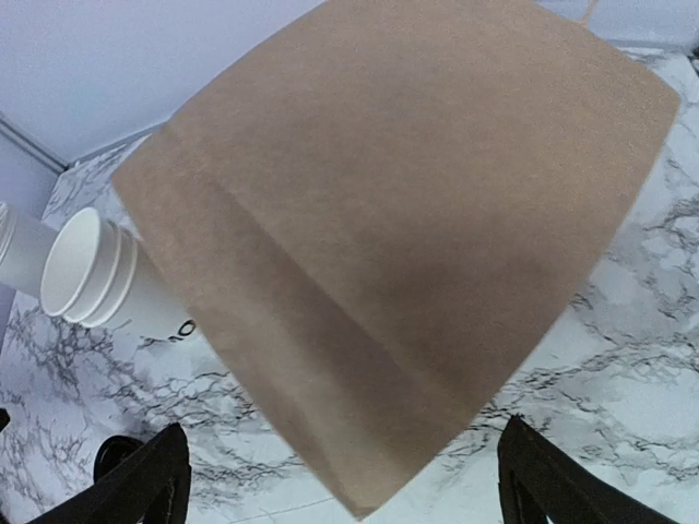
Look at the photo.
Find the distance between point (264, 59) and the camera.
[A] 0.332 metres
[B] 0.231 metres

B

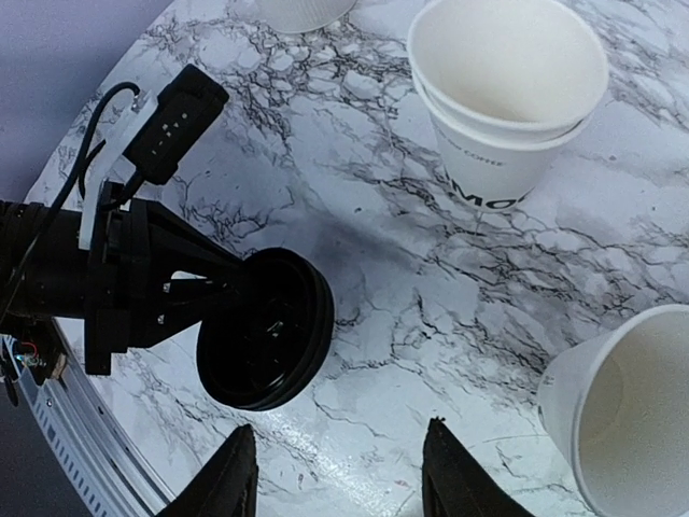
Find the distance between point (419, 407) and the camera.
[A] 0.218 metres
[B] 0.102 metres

A

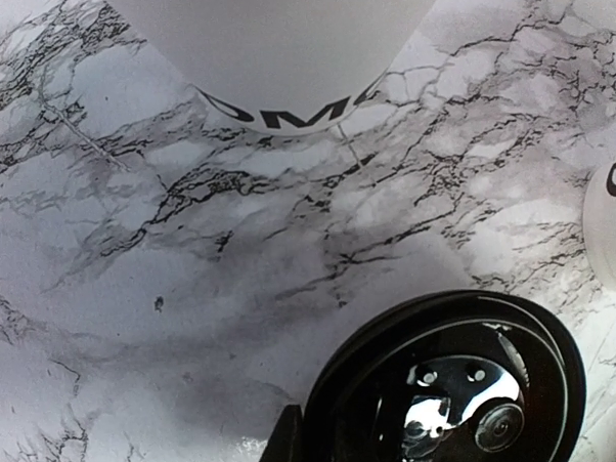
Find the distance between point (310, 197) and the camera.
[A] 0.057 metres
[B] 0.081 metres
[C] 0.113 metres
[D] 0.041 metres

C

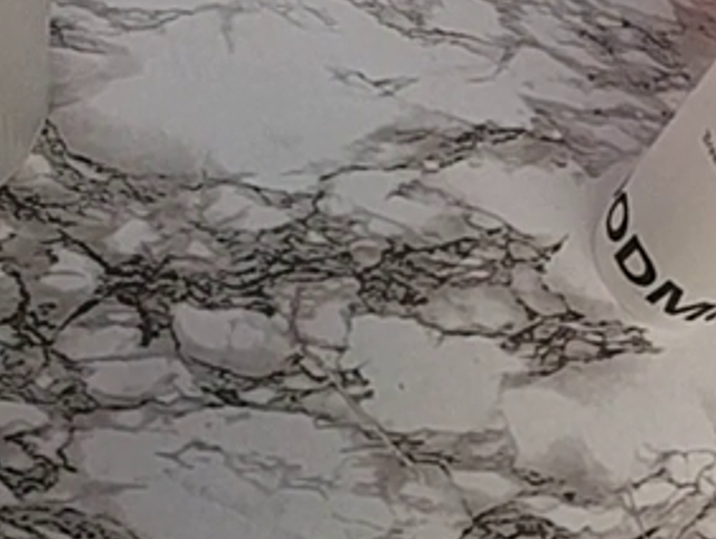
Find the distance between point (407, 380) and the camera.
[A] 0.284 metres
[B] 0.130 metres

A

